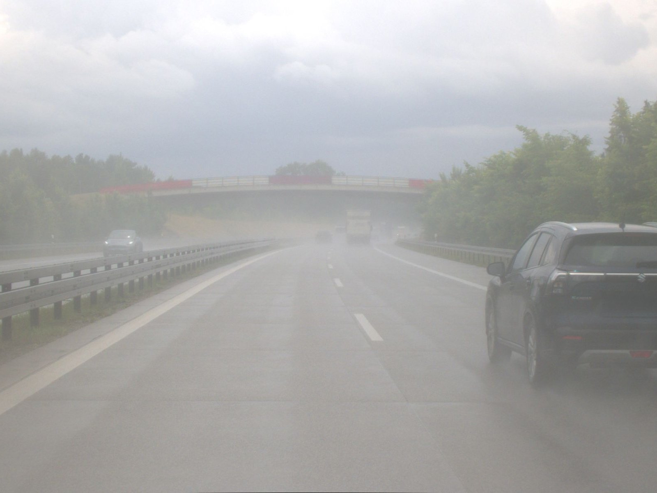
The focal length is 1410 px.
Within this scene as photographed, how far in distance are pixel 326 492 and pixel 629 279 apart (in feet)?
13.1

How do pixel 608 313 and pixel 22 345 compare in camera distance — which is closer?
pixel 608 313

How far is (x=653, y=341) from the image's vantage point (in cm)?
1112

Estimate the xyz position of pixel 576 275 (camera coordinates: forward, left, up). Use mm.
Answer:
(11103, -1948, -221)

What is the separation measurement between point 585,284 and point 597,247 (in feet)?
1.05

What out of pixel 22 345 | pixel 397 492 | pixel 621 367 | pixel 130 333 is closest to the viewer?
pixel 397 492

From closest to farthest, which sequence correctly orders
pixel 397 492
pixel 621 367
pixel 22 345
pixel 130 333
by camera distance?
pixel 397 492 < pixel 621 367 < pixel 22 345 < pixel 130 333

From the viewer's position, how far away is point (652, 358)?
1113cm

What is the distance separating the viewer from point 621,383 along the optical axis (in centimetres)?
1099

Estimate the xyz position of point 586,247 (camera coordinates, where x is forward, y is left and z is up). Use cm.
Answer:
(1113, -203, 0)

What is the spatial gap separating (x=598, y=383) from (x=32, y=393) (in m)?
5.08

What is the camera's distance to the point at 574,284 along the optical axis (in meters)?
11.2

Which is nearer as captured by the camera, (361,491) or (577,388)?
(361,491)

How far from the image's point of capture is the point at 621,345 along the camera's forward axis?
11.0m

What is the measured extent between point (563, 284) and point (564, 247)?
393mm

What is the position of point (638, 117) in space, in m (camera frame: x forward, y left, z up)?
(46.70, -10.26, 4.24)

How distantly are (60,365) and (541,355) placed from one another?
589 cm

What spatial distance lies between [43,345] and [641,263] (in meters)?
9.31

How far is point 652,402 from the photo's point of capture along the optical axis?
11060 millimetres

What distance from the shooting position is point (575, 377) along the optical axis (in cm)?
1113

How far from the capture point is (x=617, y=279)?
1112 cm

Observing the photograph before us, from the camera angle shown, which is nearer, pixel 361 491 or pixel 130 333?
pixel 361 491

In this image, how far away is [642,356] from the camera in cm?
1105
